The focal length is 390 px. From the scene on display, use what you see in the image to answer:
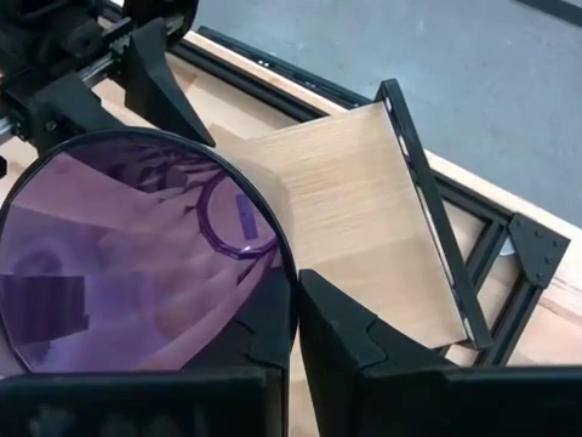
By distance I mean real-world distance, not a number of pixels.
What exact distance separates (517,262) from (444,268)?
7.18 inches

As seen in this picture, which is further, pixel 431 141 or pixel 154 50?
pixel 431 141

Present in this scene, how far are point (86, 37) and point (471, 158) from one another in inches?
52.68

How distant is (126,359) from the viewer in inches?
5.14

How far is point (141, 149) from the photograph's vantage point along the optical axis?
0.395 feet

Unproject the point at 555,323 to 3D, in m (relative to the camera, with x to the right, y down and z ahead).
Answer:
(0.279, 0.111, 0.436)

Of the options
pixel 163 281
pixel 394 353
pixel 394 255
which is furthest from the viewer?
pixel 394 255

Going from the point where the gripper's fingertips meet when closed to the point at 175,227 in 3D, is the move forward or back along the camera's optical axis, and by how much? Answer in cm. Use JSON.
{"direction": "forward", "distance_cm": 3.4}

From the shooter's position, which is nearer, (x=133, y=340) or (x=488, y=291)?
(x=133, y=340)

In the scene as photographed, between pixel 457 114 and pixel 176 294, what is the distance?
1425mm

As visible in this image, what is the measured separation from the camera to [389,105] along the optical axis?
0.31 meters

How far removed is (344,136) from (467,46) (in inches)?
53.09

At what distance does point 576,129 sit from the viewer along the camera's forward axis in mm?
1356

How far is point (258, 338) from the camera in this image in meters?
0.07

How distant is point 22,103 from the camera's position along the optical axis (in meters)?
0.18

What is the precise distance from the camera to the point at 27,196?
4.51 inches

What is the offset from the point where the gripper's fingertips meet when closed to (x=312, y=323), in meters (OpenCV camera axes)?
(0.002, 0.005, -0.022)

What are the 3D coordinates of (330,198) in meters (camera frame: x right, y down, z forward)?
(0.031, -0.016, 0.322)

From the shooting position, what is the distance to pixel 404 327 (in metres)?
0.30

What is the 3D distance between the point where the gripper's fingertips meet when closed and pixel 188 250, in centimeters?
5.5

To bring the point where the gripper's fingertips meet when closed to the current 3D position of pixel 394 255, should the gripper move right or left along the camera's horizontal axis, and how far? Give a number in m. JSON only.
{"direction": "right", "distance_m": 0.076}

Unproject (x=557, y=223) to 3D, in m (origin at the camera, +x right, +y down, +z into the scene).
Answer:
(0.291, 0.006, 0.452)

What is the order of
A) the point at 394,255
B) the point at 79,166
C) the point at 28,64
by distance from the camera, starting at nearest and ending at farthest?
the point at 79,166, the point at 28,64, the point at 394,255

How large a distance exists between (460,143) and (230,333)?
1.43 meters

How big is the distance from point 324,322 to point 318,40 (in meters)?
1.53

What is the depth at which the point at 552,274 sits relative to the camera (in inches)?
16.75

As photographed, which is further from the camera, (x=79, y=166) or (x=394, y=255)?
(x=394, y=255)
